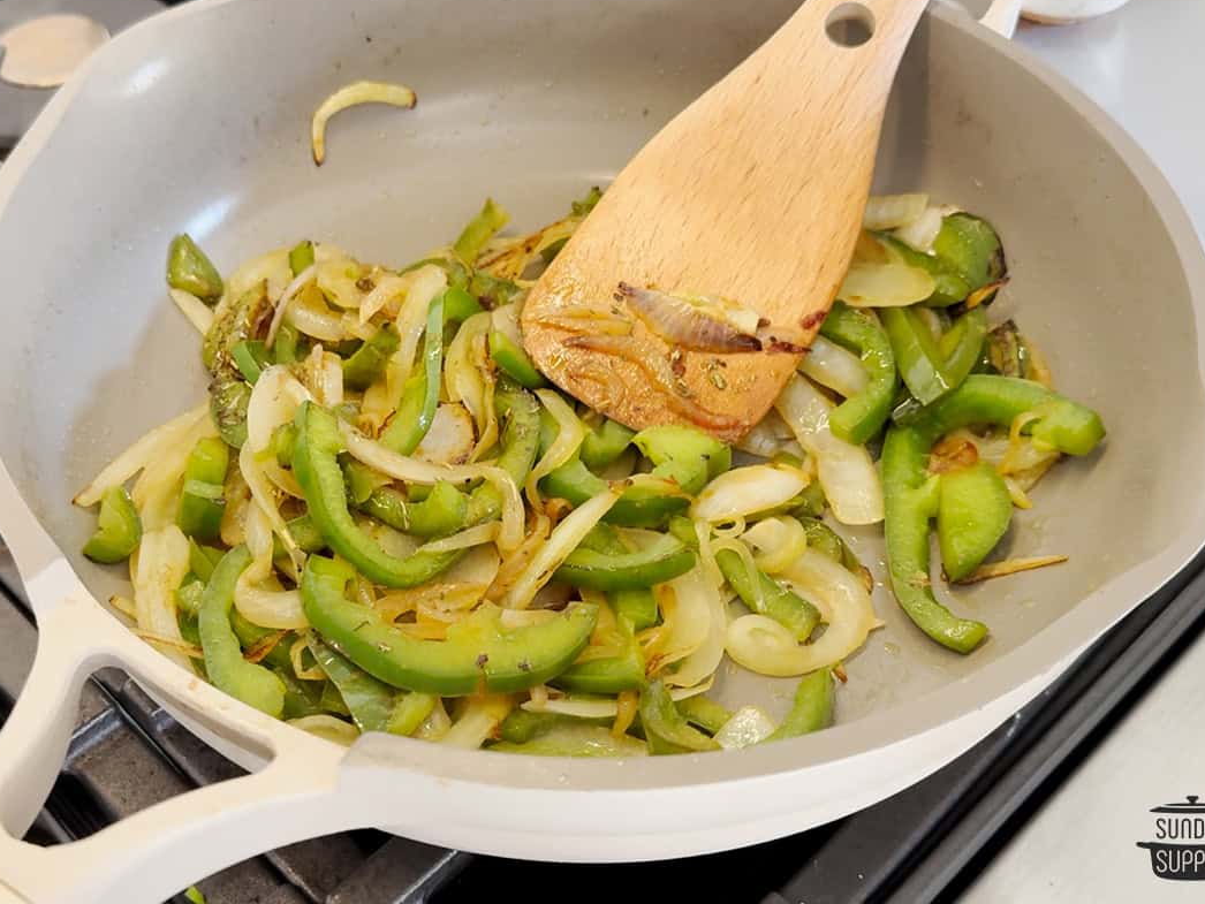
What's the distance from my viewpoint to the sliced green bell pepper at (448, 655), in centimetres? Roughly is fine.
36 centimetres
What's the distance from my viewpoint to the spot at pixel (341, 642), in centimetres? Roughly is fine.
37 centimetres
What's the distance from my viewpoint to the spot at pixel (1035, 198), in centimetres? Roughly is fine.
46 centimetres
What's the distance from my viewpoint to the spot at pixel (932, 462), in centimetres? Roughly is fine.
44 centimetres
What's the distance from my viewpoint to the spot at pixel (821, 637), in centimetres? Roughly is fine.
41 centimetres
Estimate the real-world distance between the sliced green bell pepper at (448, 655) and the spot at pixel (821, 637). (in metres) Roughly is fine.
0.10 metres
